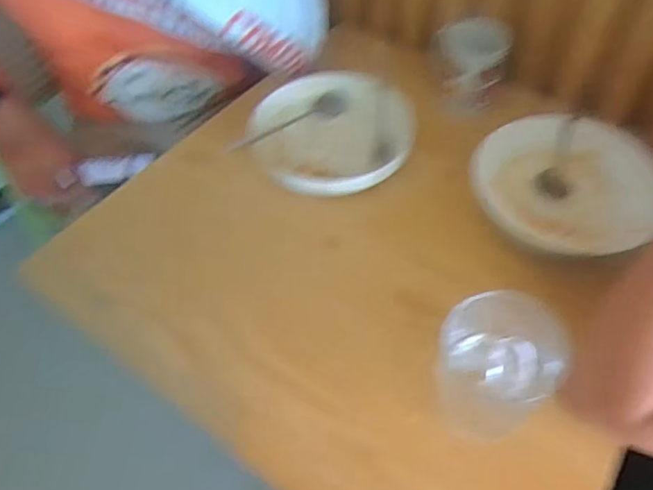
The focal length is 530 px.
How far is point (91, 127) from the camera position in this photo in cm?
90.9

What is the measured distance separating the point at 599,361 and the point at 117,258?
484 mm

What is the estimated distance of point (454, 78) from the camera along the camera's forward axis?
66.2 centimetres

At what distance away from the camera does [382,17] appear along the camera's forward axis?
806mm

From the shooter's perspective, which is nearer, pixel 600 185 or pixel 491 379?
pixel 491 379

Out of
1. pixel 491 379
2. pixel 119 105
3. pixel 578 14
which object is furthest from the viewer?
pixel 119 105

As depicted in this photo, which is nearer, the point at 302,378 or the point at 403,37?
the point at 302,378

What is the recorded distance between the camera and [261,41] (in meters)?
0.690

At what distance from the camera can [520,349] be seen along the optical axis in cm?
42.7

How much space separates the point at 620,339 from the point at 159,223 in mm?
499

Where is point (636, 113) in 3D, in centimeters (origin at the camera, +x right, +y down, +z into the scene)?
(39.6, -16.7, 63.4)

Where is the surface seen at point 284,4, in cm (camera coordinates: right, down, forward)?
(-5.2, -31.2, 67.8)

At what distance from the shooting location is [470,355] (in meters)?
0.442

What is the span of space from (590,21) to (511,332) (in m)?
0.425

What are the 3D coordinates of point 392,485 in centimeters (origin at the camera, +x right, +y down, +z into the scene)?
(5.8, 20.6, 45.9)

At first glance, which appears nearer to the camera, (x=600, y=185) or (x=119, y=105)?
(x=600, y=185)

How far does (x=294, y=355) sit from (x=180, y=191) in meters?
0.269

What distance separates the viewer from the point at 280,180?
56.8cm

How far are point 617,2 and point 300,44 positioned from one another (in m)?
0.397

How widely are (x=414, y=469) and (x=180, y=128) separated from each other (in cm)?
63.3

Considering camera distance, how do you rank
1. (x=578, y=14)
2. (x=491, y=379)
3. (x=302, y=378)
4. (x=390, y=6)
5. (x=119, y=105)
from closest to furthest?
1. (x=491, y=379)
2. (x=302, y=378)
3. (x=578, y=14)
4. (x=390, y=6)
5. (x=119, y=105)

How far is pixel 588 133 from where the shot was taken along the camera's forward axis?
0.575 m

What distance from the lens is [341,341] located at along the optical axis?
0.541 m
